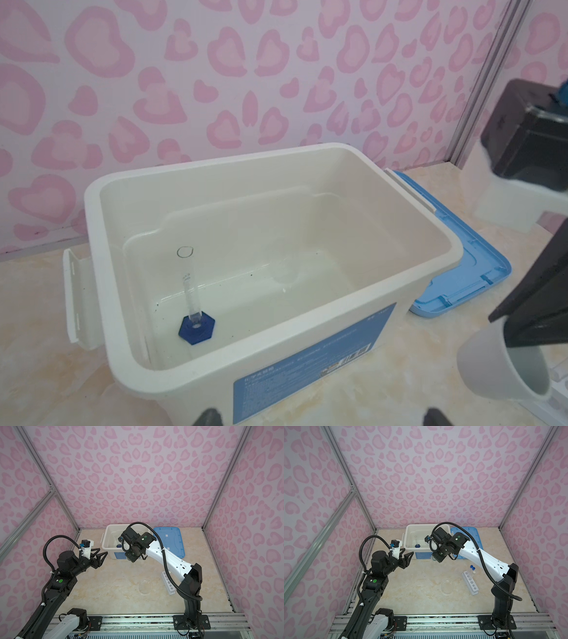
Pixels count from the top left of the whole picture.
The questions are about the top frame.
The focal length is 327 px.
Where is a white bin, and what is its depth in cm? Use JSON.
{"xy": [221, 166], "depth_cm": 37.9}
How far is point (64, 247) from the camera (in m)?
0.488
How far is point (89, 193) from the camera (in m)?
0.306
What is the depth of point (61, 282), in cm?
43.4
